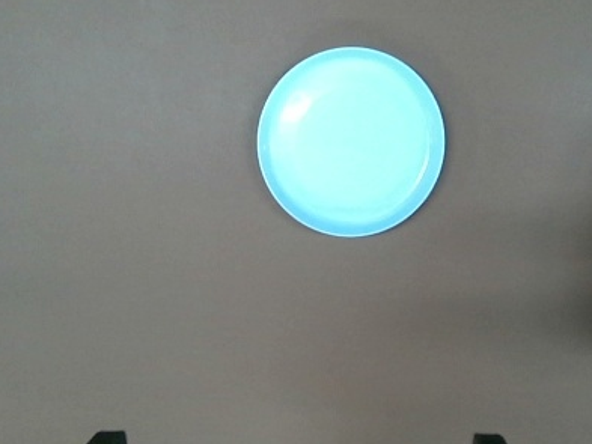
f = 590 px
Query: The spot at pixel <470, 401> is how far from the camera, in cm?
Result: 61.5 cm
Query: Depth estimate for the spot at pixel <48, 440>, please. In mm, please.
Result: 681 mm
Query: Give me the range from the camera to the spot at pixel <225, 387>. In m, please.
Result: 0.647 m
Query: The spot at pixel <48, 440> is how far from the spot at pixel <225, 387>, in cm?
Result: 22.0 cm
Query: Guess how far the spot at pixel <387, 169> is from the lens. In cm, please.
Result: 58.8 cm
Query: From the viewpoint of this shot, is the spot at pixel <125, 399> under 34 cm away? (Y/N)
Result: N
